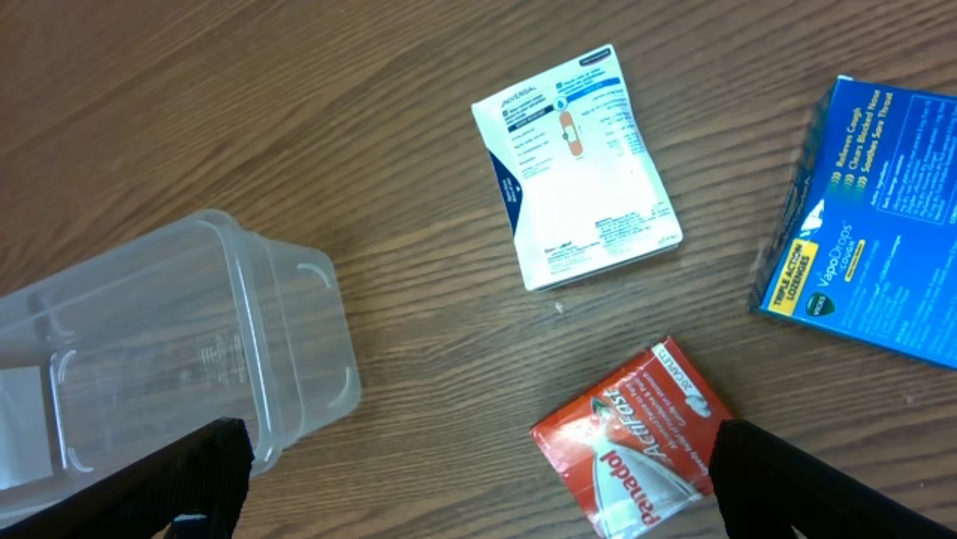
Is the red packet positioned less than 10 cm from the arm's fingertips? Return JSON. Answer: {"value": false}
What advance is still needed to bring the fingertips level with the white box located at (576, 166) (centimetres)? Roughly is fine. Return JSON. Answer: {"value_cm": 17}
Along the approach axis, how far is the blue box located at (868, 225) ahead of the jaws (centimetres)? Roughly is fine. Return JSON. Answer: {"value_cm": 13}
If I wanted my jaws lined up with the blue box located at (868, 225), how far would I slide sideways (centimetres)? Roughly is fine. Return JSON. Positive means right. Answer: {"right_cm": 17}
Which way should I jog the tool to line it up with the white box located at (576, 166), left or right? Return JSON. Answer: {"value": "right"}
